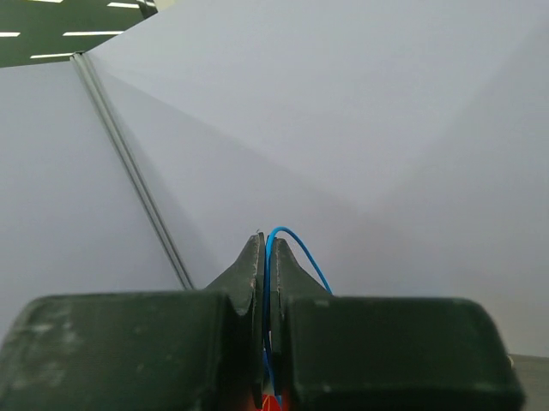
In this picture, how far from the camera is the surface at (121, 255)?
~92.3 cm
Taking depth into account, what's the distance between the surface at (121, 255) and the surface at (237, 165)?
~41.8 cm
Tell me the distance between the camera and the surface at (3, 172).
~70.3 cm
the surface at (45, 115) further than 40 cm from cam
Yes
